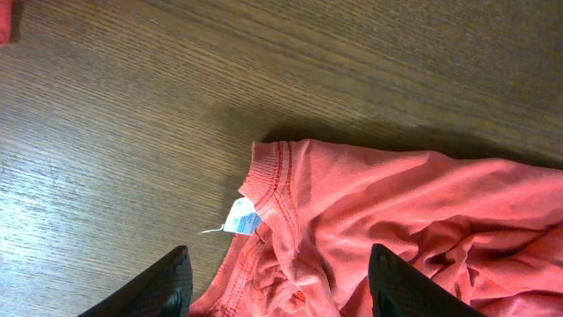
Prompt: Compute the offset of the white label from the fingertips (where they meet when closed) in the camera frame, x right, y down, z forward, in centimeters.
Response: (-2.6, 0.8, 10.4)

